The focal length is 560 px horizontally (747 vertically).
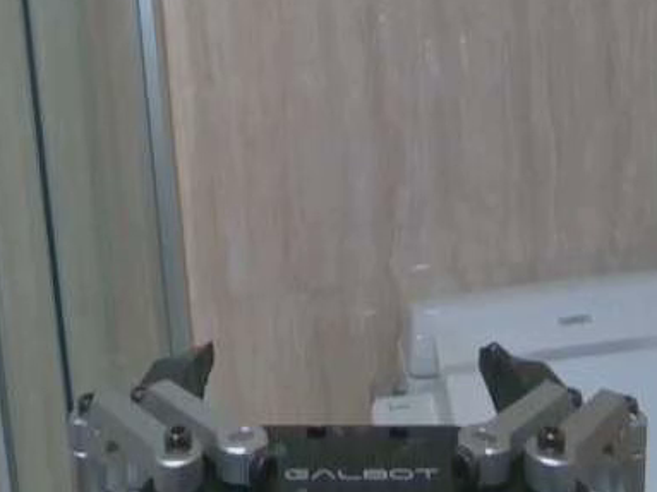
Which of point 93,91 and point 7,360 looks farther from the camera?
point 93,91

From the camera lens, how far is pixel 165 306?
3.125ft

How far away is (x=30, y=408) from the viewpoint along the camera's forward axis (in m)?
0.522

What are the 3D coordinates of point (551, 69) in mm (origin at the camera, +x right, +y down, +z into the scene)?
(384, -231, 954)

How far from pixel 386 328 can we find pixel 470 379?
0.308 m

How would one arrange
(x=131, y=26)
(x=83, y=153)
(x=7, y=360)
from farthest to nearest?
1. (x=131, y=26)
2. (x=83, y=153)
3. (x=7, y=360)

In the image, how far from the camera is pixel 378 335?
98.0 cm

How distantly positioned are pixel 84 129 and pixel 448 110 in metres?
0.579

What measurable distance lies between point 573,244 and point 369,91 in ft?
1.358

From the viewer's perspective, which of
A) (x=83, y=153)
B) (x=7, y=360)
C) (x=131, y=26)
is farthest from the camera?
(x=131, y=26)

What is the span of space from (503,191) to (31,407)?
754 mm

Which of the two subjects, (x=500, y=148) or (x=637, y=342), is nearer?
(x=637, y=342)

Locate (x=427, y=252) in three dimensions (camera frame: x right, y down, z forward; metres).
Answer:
(0.169, 0.007, 0.973)

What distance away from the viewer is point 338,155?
0.951 m

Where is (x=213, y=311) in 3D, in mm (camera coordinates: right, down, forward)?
(-200, 82, 964)

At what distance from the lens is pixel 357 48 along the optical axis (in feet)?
3.071

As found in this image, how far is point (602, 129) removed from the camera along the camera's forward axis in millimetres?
967

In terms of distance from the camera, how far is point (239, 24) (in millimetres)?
927

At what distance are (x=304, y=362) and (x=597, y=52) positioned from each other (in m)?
0.650

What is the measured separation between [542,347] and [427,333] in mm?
163

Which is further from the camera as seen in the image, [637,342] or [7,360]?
[637,342]

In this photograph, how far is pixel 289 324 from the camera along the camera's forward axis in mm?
970

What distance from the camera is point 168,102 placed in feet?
3.066
